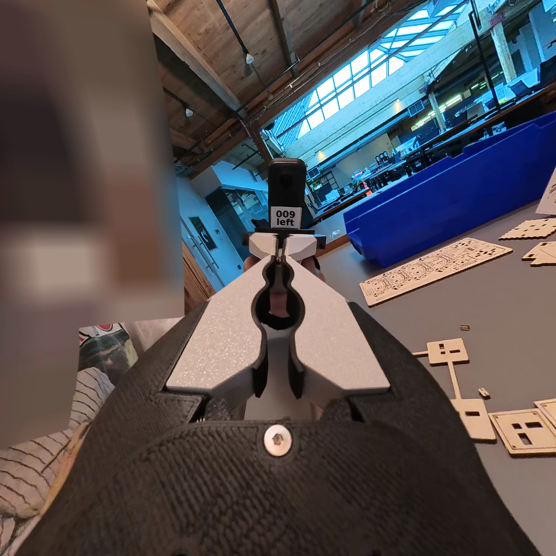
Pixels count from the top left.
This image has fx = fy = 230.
1. Say which is more distant from the camera: pixel 208,15 or the punched wooden sheet at pixel 433,270.
pixel 208,15
2. distance from camera to pixel 218,298 in meters? Number only.
0.10
3. From pixel 224,283, how far is the punched wooden sheet at pixel 433,270 in meters? Number only.
4.59
4. From the camera, how far is pixel 224,283 in meters? Number only.
4.72
5. What depth does the camera see pixel 283,169 at in meters? Number only.
0.27
6. which one closer to camera, pixel 473,116 or pixel 390,43?
pixel 473,116
7. Work out how far pixel 106,373 is from the camera's viewpoint. In meters, please. Number only.
0.28
